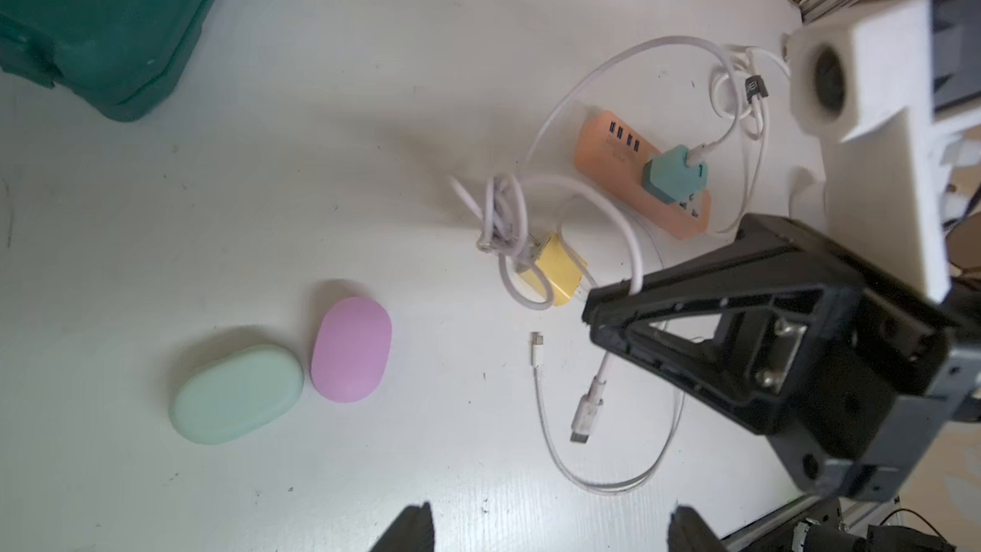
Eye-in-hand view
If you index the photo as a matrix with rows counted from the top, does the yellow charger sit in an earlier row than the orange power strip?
no
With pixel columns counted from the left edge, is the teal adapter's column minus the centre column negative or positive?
positive
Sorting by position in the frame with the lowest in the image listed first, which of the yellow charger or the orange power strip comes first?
the yellow charger
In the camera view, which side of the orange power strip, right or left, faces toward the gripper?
left
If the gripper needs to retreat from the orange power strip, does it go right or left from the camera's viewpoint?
left
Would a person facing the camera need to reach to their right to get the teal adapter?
no
